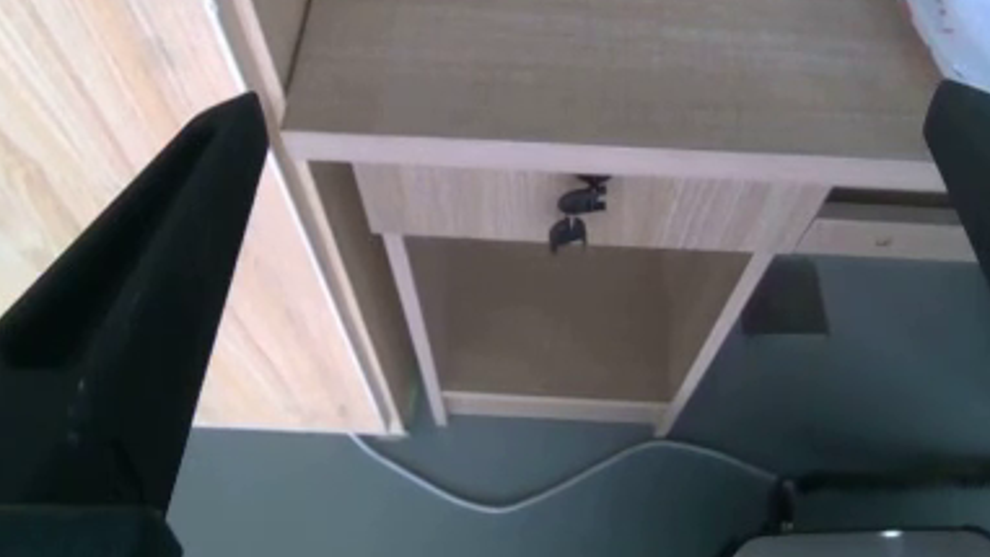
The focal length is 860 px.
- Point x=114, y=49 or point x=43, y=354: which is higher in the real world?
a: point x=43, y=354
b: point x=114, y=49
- a
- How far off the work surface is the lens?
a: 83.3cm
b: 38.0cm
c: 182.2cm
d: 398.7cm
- b
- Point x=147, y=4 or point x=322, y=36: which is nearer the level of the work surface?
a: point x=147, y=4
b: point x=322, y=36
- b
